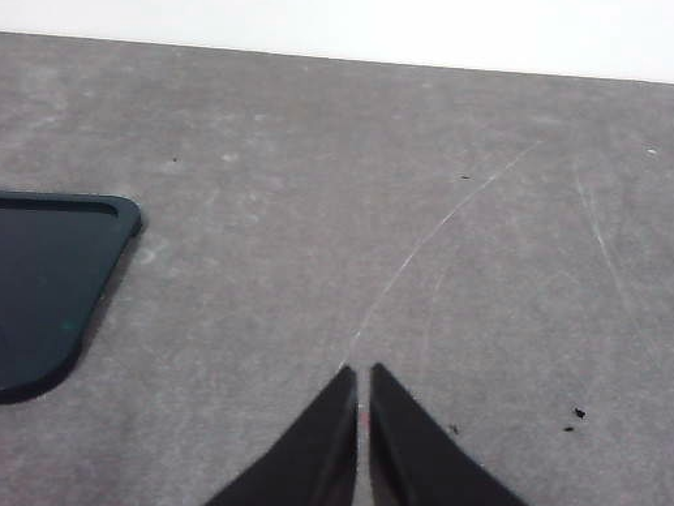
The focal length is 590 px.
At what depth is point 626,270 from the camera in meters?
0.37

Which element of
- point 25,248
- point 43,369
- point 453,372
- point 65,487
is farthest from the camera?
point 25,248

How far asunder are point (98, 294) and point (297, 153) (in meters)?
0.22

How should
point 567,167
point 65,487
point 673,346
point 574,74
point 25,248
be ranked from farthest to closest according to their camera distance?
point 574,74
point 567,167
point 25,248
point 673,346
point 65,487

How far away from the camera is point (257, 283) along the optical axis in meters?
0.33

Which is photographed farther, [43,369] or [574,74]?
[574,74]

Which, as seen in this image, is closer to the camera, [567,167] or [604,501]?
[604,501]

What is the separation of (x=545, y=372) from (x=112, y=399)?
202mm

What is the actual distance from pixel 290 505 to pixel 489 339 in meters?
0.25

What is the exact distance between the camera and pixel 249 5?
2.119 ft

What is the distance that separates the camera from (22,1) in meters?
0.64

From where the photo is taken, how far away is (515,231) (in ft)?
1.31

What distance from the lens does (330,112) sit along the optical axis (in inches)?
21.64

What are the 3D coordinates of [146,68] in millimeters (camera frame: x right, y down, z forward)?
(-192, -187, 603)

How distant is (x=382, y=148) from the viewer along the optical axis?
19.48 inches

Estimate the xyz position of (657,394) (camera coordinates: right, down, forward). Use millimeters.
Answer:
(156, 69, 283)

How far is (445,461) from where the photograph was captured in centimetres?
8.3

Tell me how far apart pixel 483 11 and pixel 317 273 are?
45.0 centimetres

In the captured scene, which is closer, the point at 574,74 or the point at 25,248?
the point at 25,248

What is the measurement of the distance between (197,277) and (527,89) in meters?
0.48

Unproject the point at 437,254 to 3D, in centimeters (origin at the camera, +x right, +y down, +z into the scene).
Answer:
(6.3, 0.1, 36.8)

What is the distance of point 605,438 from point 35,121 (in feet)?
1.51

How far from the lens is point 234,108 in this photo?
21.11 inches
